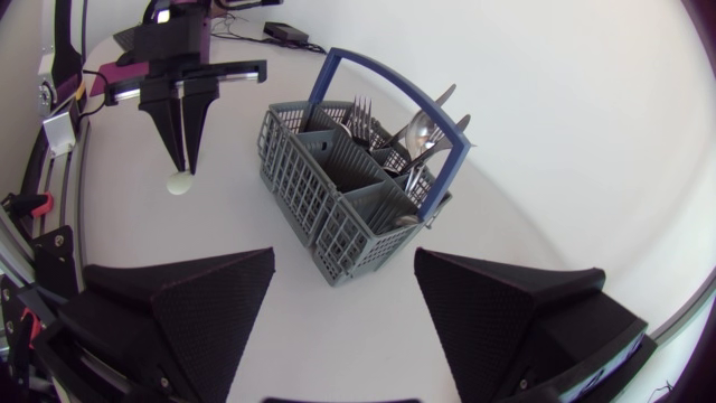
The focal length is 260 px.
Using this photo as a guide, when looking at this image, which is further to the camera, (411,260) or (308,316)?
(411,260)

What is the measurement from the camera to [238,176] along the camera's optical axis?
0.359 metres

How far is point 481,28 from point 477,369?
81.3 centimetres

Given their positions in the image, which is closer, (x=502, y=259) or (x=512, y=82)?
(x=502, y=259)

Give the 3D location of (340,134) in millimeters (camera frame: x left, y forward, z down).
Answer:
(9, 319, -68)

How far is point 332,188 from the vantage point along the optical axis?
0.233 meters

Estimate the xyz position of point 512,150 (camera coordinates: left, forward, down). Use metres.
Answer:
(-0.477, 0.619, -0.110)

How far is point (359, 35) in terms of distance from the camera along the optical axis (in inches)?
34.31

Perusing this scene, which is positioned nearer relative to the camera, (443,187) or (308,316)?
(443,187)

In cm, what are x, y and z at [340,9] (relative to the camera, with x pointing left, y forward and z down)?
(3.1, 89.0, -76.3)

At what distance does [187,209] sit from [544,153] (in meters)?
0.812

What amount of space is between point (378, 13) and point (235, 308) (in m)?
1.001

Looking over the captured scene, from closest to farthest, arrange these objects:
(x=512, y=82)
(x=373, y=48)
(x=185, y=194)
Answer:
(x=185, y=194), (x=512, y=82), (x=373, y=48)

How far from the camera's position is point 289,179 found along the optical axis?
0.292 m

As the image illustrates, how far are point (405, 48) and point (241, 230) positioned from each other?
0.781m

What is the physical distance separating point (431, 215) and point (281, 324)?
0.645ft

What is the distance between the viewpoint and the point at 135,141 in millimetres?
320

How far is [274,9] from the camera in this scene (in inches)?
46.90

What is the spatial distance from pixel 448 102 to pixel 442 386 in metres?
0.744

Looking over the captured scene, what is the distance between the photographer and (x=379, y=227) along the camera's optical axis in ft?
0.977

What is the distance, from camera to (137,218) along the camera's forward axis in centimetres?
24.2

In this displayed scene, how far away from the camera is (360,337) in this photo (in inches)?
9.96

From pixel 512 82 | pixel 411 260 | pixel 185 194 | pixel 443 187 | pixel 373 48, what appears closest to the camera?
pixel 443 187
